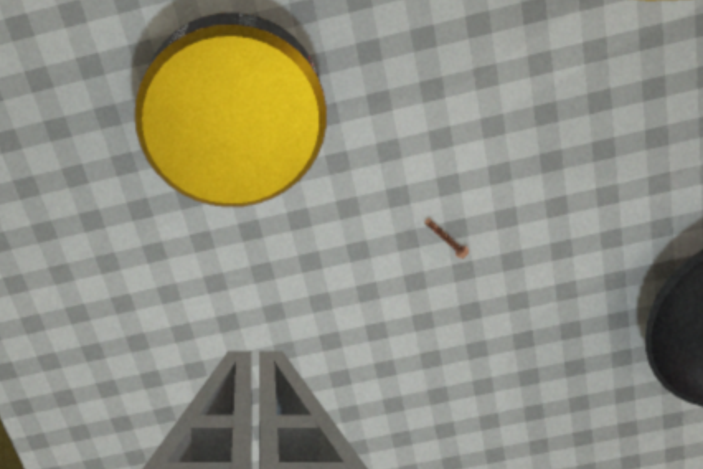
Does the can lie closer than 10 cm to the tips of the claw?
no
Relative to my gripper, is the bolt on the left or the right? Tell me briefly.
The bolt is positioned to the gripper's right.
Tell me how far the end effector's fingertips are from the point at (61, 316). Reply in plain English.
Straight-line range from the fingertips to the point at (61, 316): 32.3 cm.
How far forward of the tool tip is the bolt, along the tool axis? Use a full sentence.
The bolt lies ahead of the gripper tips, along the gripper axis, by 25.3 cm.
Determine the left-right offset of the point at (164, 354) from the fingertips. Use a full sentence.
Lining my fingers up with the point at (164, 354) takes a sideways move of 5.0 cm left.
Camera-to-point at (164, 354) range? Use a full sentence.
The camera sees the point at (164, 354) at a depth of 41.6 cm.
